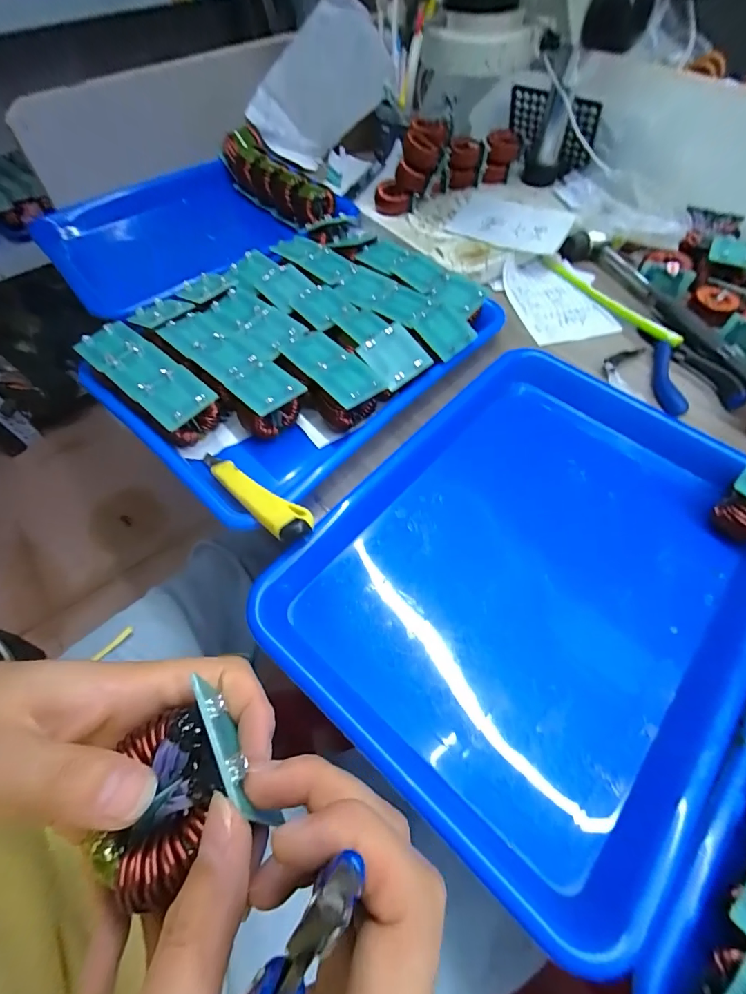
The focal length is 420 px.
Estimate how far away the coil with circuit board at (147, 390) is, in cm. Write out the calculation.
Edge pixels: (98, 330), (211, 430)
Real span across the line of sight ≈ 12.5 cm
Apparent span = sqrt((211 - 98)^2 + (430 - 330)^2) = 151 px
Depth = focal length * real span / apparent span = 420 * 12.5 / 151 = 34.8 cm
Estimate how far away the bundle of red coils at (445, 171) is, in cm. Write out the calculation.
Edge pixels: (376, 188), (520, 142)
Real span across the line of sight ≈ 18.3 cm
Apparent span = sqrt((520 - 376)^2 + (188 - 142)^2) = 151 px
Depth = focal length * real span / apparent span = 420 * 18.3 / 151 = 50.9 cm
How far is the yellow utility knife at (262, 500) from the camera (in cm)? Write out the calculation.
Edge pixels: (204, 460), (313, 527)
Real span across the line of sight ≈ 9.3 cm
Apparent span = sqrt((313 - 204)^2 + (527 - 460)^2) = 128 px
Depth = focal length * real span / apparent span = 420 * 9.3 / 128 = 30.5 cm
